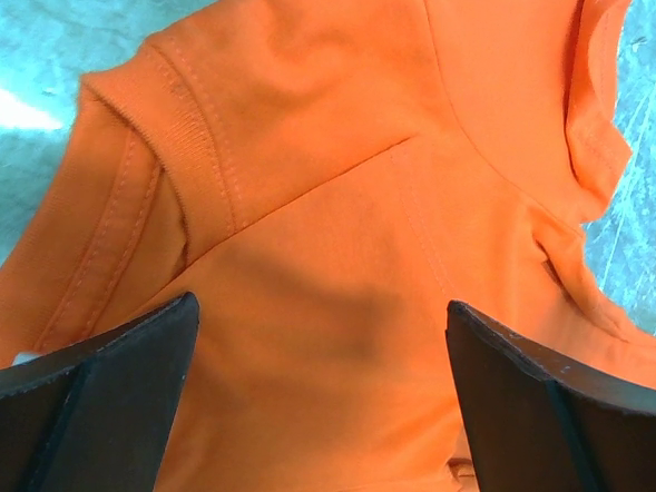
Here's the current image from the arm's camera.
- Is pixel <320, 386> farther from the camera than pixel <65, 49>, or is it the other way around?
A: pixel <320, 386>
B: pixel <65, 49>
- A
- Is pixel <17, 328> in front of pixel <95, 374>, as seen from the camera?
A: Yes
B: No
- B
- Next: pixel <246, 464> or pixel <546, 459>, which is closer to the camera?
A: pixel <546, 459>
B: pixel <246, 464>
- A
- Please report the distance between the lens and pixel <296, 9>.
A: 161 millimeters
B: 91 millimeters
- A
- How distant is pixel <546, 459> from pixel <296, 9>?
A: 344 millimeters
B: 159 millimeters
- B
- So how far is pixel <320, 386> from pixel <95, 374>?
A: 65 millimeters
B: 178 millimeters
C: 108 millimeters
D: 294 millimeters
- C
